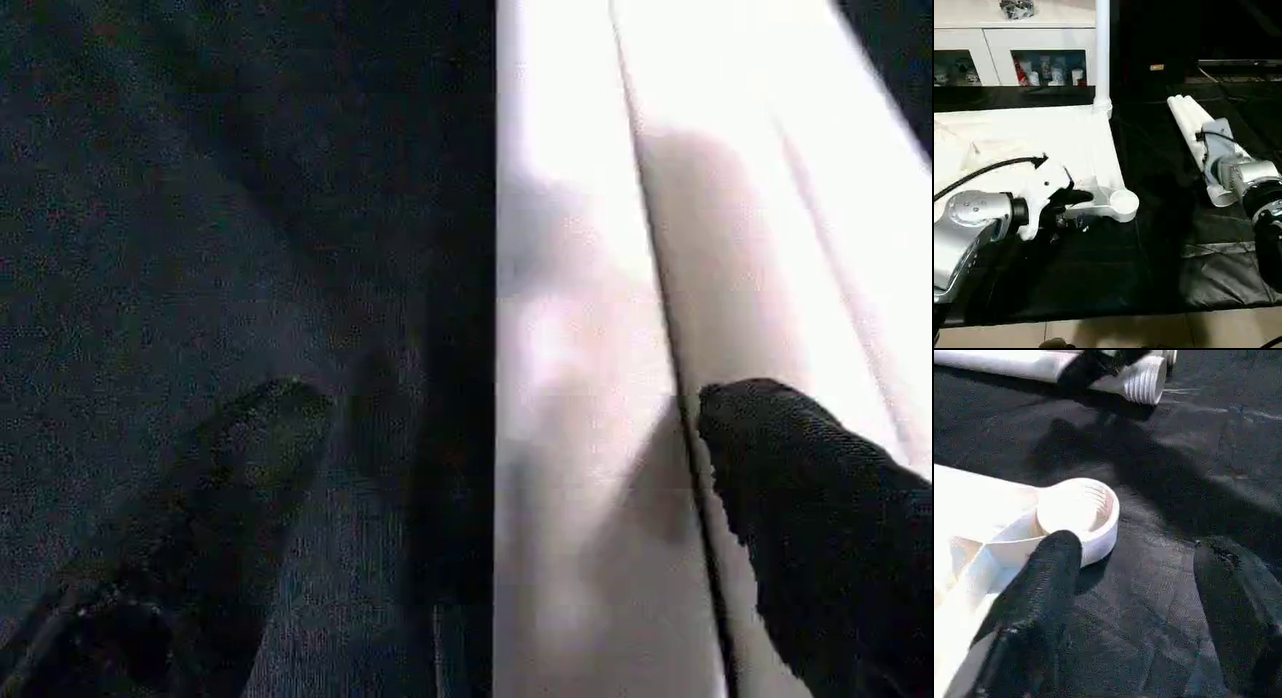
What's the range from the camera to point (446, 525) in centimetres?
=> 15.8 centimeters
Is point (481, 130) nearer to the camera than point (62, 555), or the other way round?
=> point (62, 555)
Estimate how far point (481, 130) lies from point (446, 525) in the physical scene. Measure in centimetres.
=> 14.8 centimeters
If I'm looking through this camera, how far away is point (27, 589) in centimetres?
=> 13.8 centimeters
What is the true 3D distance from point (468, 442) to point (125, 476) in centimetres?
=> 9.3 centimeters
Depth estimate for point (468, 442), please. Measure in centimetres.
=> 16.8 centimeters
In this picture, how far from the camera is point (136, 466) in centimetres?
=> 15.3 centimeters
